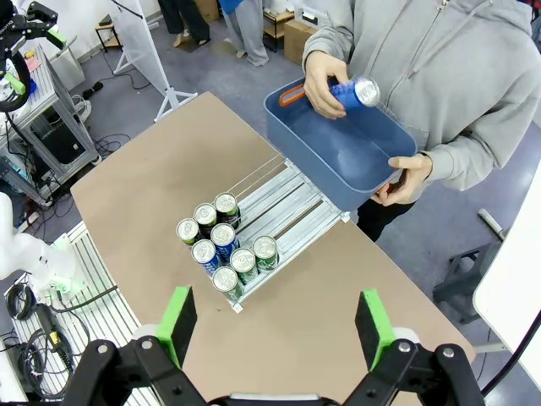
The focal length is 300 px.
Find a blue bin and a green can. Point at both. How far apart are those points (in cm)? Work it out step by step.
Blue bin: at (344, 152), depth ≈ 66.2 cm
Green can: at (265, 249), depth ≈ 62.0 cm
Gap across the image ≈ 27.3 cm
Depth gap = 66.2 − 62.0 = 4.2 cm
Total distance = √(gap across the image² + depth gap²) = √(27.3² + 4.2²) = 27.6 cm
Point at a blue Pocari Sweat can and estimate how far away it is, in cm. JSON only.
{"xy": [359, 92], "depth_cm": 49.1}
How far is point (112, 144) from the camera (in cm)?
205.1
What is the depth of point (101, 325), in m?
0.809
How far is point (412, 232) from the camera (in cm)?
172.4
